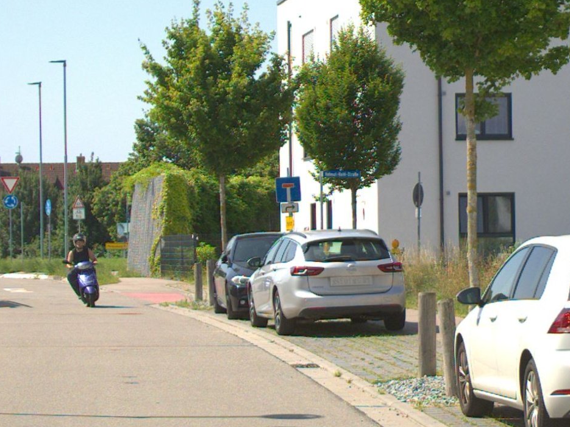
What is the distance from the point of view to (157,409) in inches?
703

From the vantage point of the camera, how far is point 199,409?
17.9 metres

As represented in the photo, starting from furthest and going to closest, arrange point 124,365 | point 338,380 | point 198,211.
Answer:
point 198,211 → point 124,365 → point 338,380

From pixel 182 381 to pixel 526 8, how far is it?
517 cm

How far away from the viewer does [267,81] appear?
4218cm

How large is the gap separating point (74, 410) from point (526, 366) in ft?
15.2

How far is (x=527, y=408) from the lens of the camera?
15012 millimetres

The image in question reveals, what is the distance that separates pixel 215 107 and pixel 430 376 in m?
21.1

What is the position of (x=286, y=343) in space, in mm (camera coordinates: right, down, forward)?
(27, 1747, 28179)

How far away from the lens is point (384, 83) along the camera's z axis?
50286mm

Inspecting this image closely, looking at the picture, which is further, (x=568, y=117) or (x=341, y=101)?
(x=568, y=117)

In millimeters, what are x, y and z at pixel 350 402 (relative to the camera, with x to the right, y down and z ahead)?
(588, 1685, 18747)

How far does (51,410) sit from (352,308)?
1166 centimetres

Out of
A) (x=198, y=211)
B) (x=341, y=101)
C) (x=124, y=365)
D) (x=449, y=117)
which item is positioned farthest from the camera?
(x=198, y=211)

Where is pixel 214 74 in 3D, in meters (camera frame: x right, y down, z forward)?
(-1.40, -2.76, 41.67)

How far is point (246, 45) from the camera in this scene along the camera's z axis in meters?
42.9

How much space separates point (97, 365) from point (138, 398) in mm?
4780

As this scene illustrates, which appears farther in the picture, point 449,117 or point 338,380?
point 449,117

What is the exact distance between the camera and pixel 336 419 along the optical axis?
667 inches

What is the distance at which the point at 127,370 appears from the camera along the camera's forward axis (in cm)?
2295

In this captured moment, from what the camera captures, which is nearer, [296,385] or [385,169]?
[296,385]

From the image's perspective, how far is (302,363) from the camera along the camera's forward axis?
24.3m

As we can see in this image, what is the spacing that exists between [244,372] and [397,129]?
2755 cm
